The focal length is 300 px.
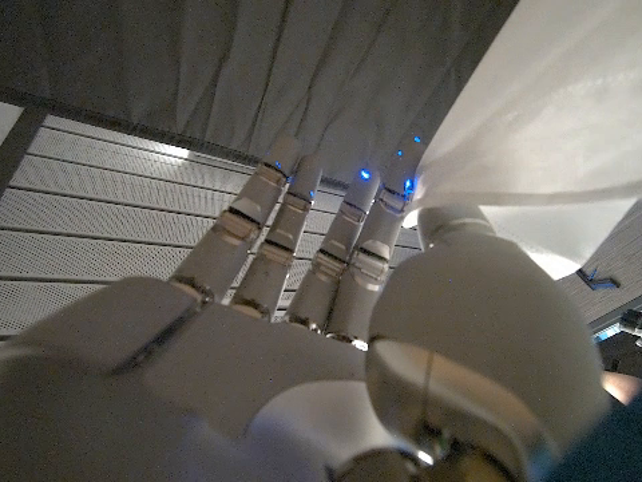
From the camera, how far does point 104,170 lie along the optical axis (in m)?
1.420

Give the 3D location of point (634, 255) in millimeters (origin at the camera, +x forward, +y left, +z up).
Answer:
(1517, -1720, -72)

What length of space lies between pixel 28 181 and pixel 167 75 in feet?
3.343

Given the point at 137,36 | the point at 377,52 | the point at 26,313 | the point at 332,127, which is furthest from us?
the point at 26,313

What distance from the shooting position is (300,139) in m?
0.763

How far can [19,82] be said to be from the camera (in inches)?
22.94

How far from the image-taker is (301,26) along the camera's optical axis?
0.596 m

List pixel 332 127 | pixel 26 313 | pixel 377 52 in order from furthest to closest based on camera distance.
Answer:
1. pixel 26 313
2. pixel 332 127
3. pixel 377 52

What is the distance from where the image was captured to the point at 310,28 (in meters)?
0.602

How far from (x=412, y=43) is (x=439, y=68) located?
0.313 ft

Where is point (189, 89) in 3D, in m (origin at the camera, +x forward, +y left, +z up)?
(0.639, 0.264, 0.283)

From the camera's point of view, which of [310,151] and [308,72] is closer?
[308,72]

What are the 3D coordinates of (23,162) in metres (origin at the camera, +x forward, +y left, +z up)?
(1.259, 1.145, 0.277)

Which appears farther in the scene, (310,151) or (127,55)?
(310,151)

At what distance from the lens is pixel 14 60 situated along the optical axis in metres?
0.559

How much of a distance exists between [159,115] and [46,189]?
36.68 inches

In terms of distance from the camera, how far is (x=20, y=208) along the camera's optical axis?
117.6 centimetres

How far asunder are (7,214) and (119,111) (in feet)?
2.840

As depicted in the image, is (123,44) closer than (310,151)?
Yes

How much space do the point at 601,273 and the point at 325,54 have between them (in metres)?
1.932

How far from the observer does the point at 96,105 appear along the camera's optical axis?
2.063 feet

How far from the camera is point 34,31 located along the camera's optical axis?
53.6 cm

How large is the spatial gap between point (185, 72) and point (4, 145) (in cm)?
112.7
